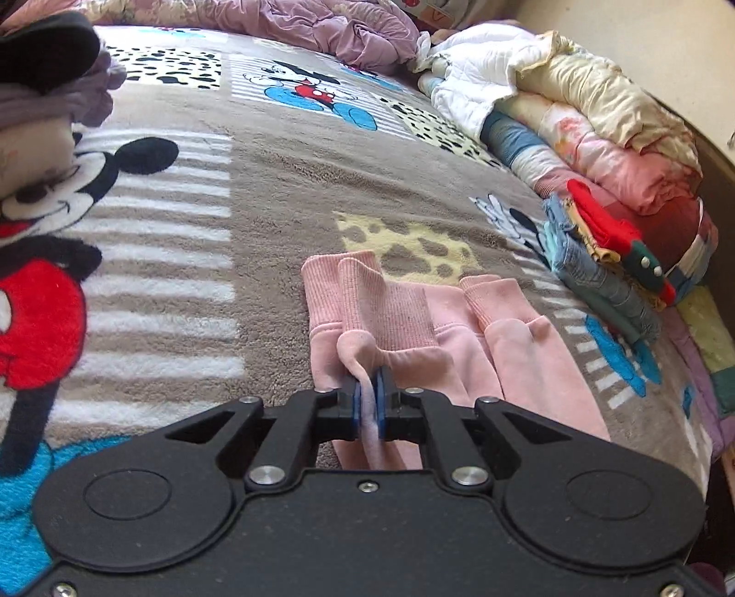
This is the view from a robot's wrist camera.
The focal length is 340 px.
What's the distance to point <243, 307> from the camera position in cm?
about 16.8 cm
What's the distance to the cartoon-mouse blanket at <285, 183> from the camera position in cm?
about 26.4 cm
What's the distance to point <344, 165> from the camera position in cm?
about 32.6 cm
What's the distance to the crumpled purple quilt at <321, 27> from the camera position in cm?
about 93.1 cm
